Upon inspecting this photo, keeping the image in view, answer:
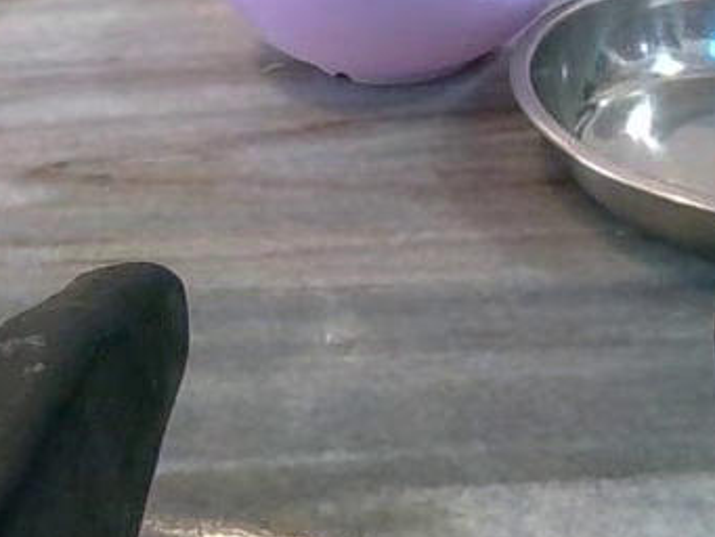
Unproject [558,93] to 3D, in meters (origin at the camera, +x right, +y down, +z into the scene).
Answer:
(0.058, -0.051, 0.243)

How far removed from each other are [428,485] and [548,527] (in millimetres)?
24

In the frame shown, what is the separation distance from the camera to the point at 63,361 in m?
0.073

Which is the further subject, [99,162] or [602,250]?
[99,162]

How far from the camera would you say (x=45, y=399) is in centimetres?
6.8

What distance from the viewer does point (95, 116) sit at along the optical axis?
0.294m

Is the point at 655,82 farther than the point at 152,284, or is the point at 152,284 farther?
the point at 655,82

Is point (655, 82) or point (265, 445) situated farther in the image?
point (655, 82)

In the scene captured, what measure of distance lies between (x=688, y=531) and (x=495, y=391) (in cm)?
4.8

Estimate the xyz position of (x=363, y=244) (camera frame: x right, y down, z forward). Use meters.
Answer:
(0.002, -0.007, 0.226)

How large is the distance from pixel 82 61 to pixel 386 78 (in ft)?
0.414

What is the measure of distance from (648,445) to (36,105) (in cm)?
23.5

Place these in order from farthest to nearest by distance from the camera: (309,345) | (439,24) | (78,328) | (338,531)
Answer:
(439,24), (309,345), (338,531), (78,328)

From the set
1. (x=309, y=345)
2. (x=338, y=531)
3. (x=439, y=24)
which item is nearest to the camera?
(x=338, y=531)

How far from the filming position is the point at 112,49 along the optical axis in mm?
336

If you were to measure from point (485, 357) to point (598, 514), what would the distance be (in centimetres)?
4.5

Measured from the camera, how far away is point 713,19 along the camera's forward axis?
0.263 m

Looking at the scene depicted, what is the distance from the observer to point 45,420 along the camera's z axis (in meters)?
0.067

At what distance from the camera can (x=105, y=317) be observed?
0.082 meters

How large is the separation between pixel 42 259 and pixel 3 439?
0.593 feet

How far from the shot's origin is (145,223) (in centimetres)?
24.3

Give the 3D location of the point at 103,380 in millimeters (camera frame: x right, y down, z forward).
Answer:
(-22, 10, 77)

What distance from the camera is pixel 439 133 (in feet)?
0.866
